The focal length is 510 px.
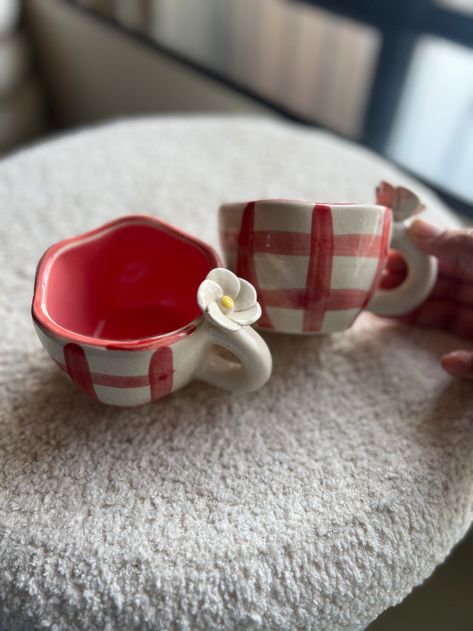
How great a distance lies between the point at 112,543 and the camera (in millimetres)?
311

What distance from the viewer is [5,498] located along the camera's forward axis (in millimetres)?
326

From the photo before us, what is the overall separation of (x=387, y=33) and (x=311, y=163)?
366 millimetres

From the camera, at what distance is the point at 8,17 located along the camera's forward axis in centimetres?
107

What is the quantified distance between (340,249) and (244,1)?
0.91 metres

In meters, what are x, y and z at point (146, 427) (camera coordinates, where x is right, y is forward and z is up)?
(-0.07, 0.38, -0.08)

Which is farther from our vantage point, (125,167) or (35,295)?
(125,167)

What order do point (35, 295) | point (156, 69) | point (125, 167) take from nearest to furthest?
point (35, 295) < point (125, 167) < point (156, 69)

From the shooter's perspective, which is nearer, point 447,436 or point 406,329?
point 447,436

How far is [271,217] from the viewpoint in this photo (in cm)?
34

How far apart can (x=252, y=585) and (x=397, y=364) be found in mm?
220

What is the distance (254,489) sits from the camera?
347 mm

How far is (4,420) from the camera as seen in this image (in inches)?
14.5

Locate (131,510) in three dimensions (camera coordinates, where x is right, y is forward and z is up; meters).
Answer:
(-0.07, 0.33, -0.13)

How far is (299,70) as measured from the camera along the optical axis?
1.04 metres

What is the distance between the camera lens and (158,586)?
11.6 inches

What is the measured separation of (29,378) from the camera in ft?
1.30

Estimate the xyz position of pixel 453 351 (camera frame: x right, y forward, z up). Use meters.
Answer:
(0.18, 0.43, -0.03)

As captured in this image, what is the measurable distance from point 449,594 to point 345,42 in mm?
895

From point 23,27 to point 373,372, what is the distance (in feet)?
4.01

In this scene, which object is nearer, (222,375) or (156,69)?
(222,375)

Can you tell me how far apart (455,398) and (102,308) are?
30cm

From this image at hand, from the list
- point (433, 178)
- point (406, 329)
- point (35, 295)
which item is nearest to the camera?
point (35, 295)
